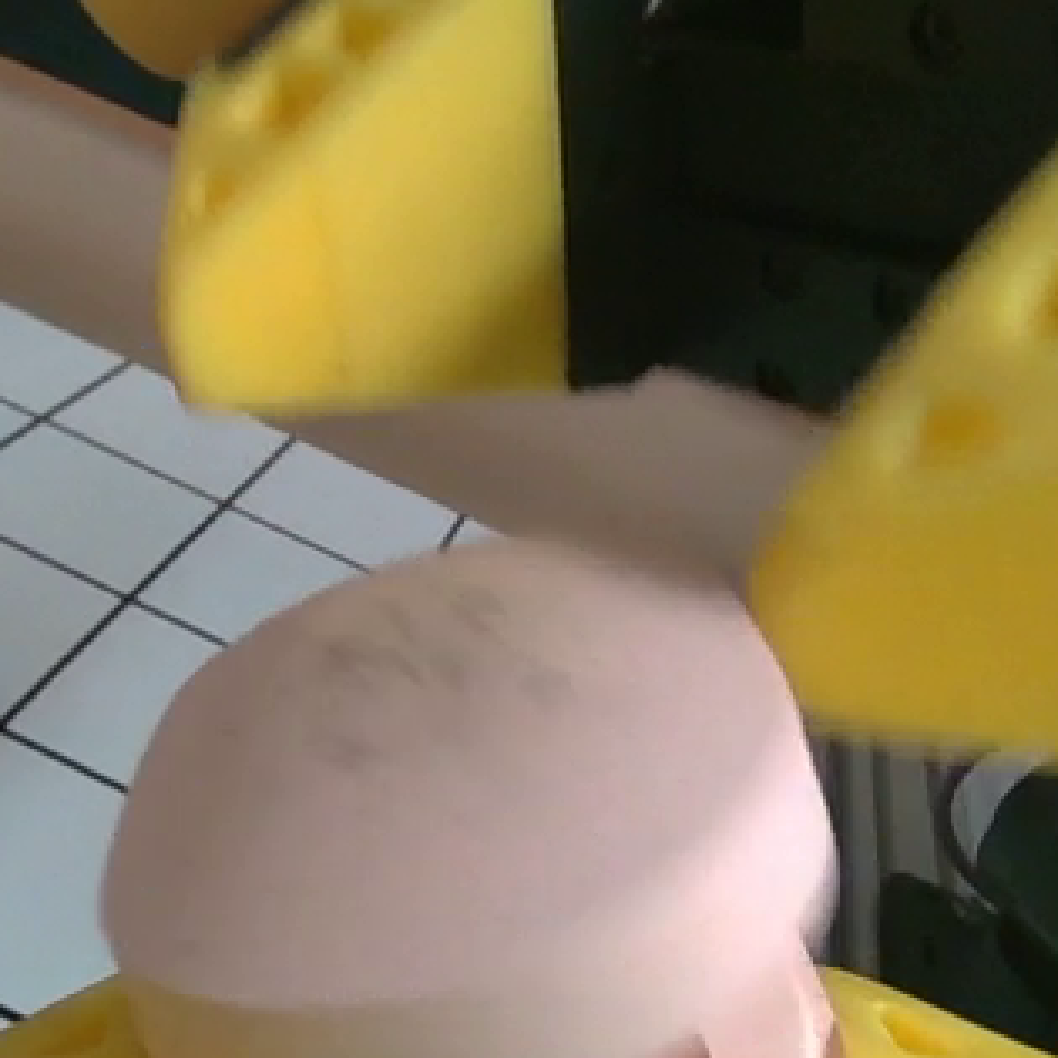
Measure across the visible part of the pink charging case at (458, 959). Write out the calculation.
True span ≈ 3.7 cm
Edges: (124, 970), (802, 948)
Span in pixels = √((802 - 124)² + (970 - 948)²) = 678 px
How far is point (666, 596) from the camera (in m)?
0.084
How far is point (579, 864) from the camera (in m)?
0.065
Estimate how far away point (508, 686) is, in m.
0.076
